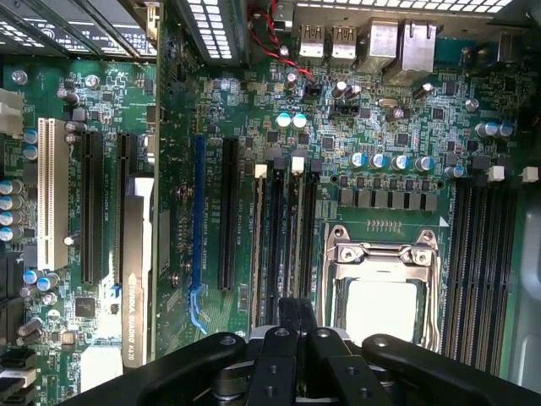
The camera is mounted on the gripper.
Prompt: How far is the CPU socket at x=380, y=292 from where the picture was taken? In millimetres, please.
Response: About 202 millimetres

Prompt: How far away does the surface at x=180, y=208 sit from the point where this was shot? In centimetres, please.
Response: About 16.3 centimetres

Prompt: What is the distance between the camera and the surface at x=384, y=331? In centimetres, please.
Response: About 20.4 centimetres

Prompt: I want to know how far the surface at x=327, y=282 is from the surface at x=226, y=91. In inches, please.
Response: About 5.1 inches

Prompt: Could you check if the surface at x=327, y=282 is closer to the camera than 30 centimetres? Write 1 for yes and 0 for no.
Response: 1

